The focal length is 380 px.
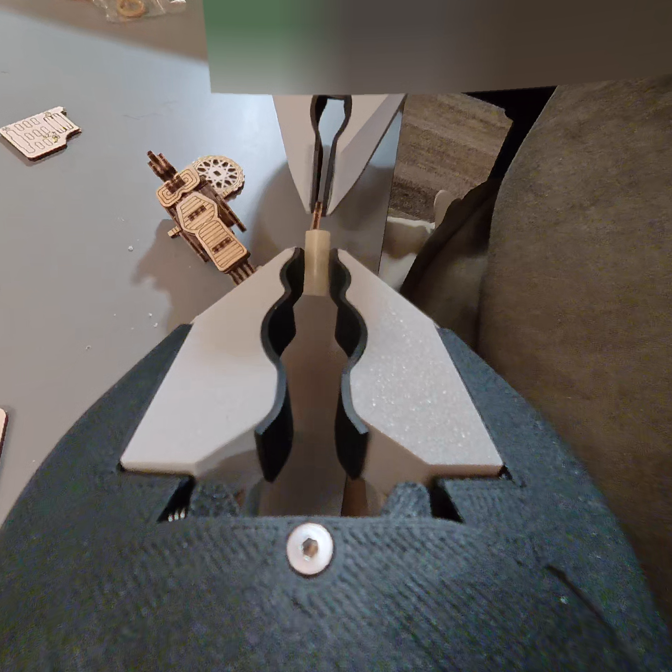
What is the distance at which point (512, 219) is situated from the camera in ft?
0.627

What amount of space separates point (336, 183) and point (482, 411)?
10.3 cm

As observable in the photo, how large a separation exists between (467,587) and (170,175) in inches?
7.93

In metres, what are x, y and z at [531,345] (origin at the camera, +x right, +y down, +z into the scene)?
(0.078, 0.002, 0.160)

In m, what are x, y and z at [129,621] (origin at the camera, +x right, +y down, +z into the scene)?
(-0.024, 0.032, 0.047)

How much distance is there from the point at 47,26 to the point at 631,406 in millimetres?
392

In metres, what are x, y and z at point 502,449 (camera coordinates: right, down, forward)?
(0.029, 0.019, 0.072)

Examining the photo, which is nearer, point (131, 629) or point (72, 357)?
point (131, 629)

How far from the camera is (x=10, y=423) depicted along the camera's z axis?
15.0 centimetres

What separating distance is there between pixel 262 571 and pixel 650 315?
14.3cm

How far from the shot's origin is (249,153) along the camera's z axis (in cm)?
23.9

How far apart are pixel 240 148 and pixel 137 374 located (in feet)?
0.684

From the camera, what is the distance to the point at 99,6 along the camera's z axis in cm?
25.2

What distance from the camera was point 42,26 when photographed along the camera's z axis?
23.1cm

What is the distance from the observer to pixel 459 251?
0.249 metres

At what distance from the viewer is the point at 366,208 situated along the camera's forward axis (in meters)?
0.250

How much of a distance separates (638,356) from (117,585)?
0.149 m

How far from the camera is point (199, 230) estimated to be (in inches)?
6.46

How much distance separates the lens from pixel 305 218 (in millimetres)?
231

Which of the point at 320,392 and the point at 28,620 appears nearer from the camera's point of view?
the point at 28,620
